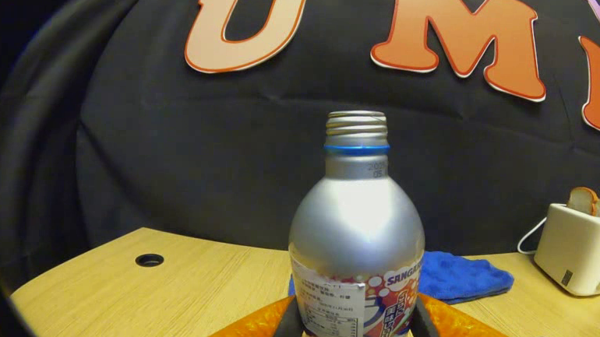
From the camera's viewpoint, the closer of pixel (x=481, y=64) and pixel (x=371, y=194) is pixel (x=371, y=194).
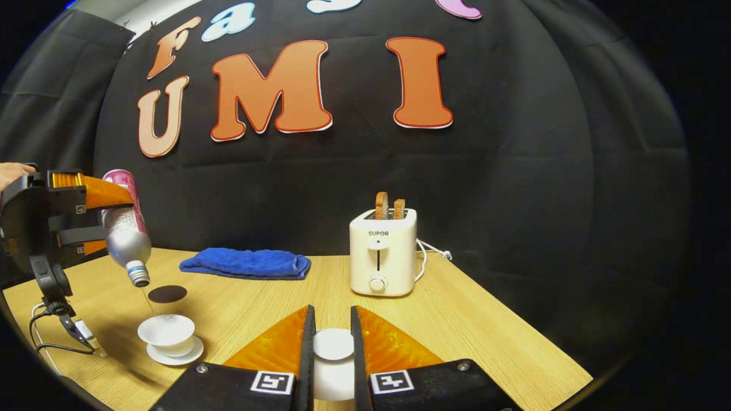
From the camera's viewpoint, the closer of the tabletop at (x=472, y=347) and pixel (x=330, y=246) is the tabletop at (x=472, y=347).
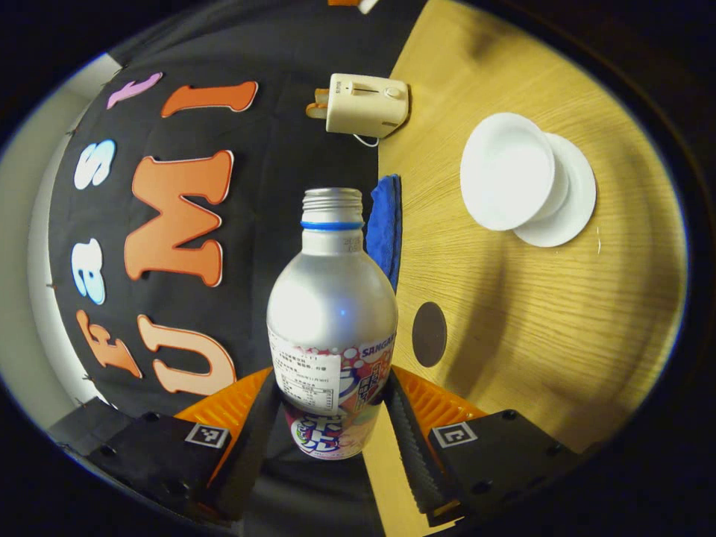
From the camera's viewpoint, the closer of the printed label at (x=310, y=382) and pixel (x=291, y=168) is the printed label at (x=310, y=382).
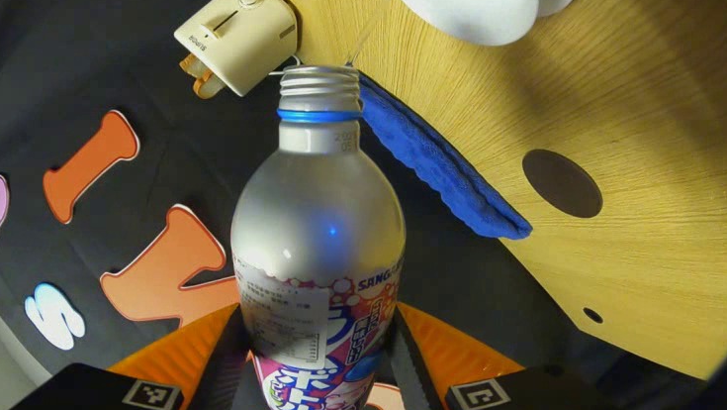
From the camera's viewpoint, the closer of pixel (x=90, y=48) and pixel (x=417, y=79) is pixel (x=417, y=79).
